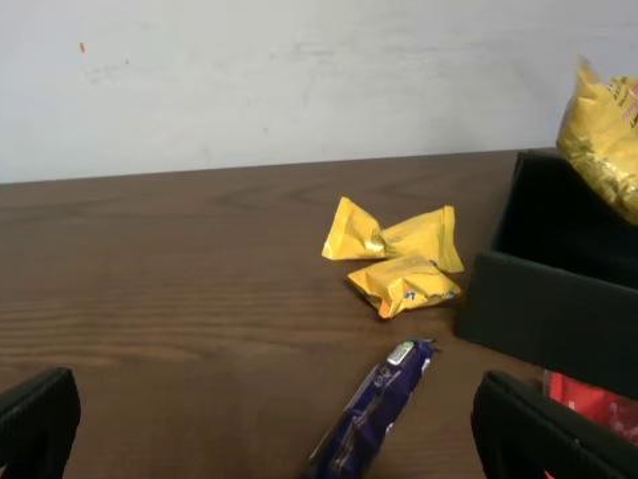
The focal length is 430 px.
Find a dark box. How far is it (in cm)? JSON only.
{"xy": [580, 305], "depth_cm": 24.4}
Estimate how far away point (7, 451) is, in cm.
7.3
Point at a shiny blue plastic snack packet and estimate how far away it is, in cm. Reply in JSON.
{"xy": [346, 451], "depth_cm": 21.5}
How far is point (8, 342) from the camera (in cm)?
33.6
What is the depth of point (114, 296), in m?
0.377
